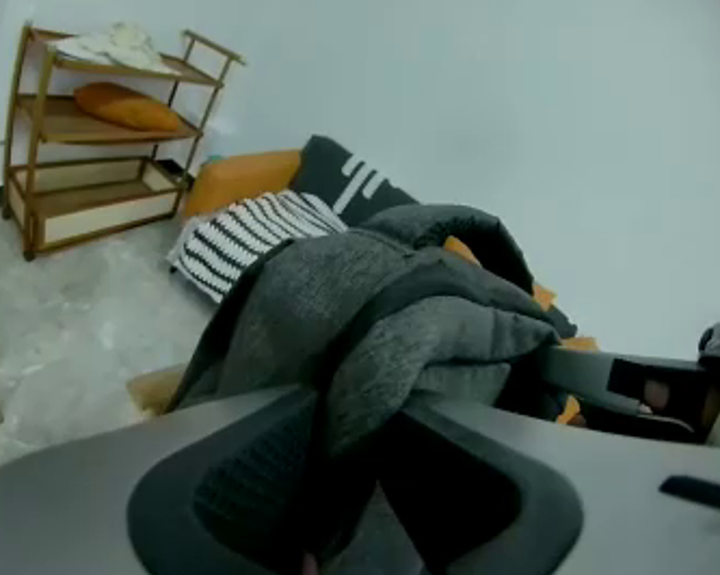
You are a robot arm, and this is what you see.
> Is pixel (299, 65) nearer the camera than pixel (109, 9) is? Write 1 for yes and 0 for no.
0
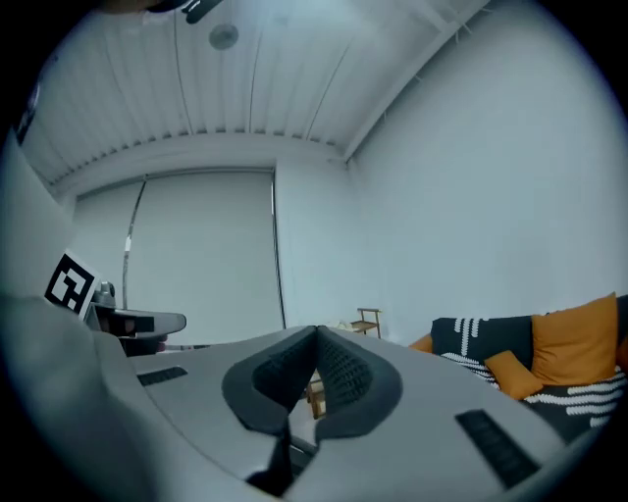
> Is pixel (415, 333) nearer the camera than pixel (295, 144) is? Write 1 for yes and 0 for no.
1
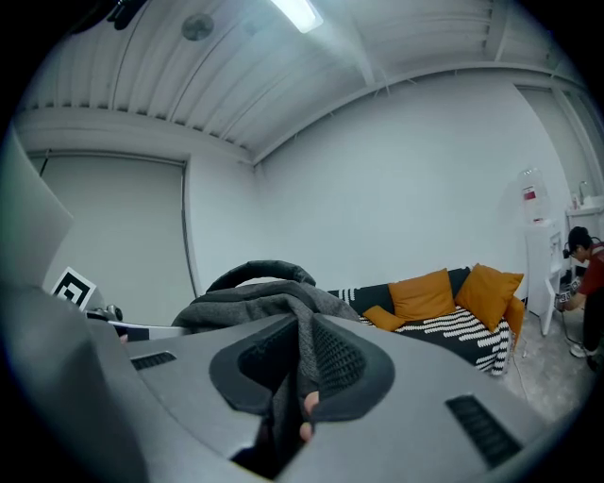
> Is pixel (351, 188) nearer the camera than pixel (289, 159) is? Write 1 for yes and 0 for no.
1
